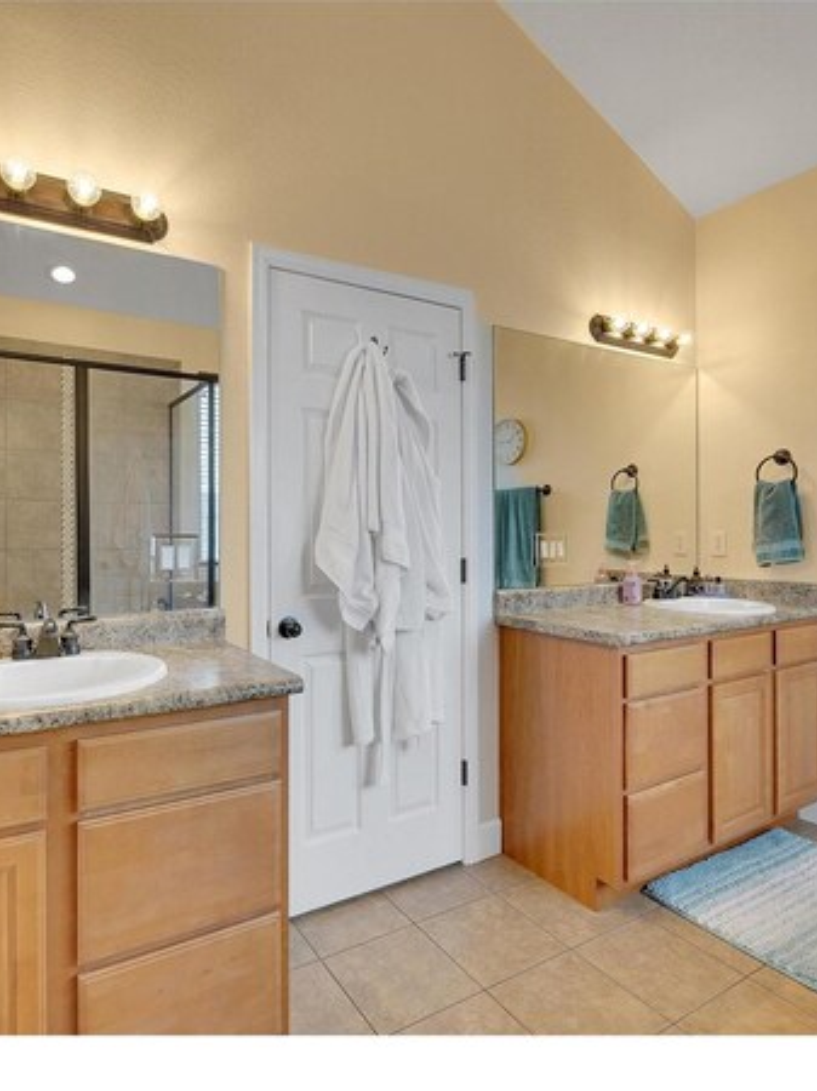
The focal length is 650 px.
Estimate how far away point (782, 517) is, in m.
2.701
